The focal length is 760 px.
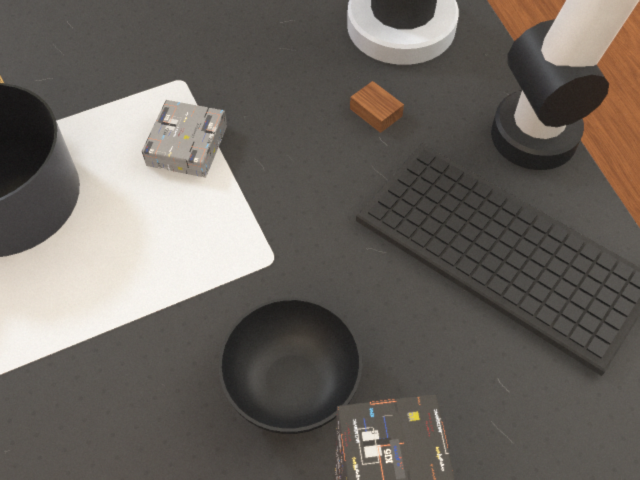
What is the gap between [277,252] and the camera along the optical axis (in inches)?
32.57

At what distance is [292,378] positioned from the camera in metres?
0.746

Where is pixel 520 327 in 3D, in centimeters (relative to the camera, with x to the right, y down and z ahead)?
(20.6, 9.0, 77.8)

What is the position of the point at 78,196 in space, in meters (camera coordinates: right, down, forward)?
(-0.276, -0.050, 0.867)

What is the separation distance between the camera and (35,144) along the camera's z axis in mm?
903

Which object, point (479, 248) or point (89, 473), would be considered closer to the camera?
point (89, 473)

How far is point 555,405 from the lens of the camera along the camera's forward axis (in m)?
0.734

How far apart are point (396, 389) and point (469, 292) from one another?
134 millimetres

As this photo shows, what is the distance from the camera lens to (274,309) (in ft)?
2.454

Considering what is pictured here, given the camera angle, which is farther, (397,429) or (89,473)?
(89,473)

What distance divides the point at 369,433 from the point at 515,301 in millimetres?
315

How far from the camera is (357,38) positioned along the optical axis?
97.5cm

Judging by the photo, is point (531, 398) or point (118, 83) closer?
point (531, 398)

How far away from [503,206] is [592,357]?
7.47 inches

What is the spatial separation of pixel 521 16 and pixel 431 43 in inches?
59.07

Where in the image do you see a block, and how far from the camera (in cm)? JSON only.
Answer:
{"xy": [376, 106], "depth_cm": 91.0}

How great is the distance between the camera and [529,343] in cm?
76.8

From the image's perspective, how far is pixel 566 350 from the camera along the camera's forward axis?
29.74 inches
